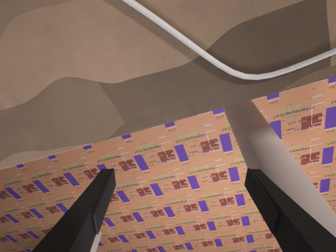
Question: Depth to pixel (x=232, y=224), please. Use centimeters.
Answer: Pixel (x=232, y=224) sits about 180 centimeters away.

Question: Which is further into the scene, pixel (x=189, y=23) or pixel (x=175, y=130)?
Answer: It's pixel (x=175, y=130).

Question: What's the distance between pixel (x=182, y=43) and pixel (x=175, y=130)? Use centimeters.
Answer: Estimated: 115 centimeters.

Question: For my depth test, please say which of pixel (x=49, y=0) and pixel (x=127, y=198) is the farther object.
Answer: Farther: pixel (x=127, y=198)

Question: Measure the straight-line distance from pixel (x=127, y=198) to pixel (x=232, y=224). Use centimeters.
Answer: I'd say 101 centimeters.

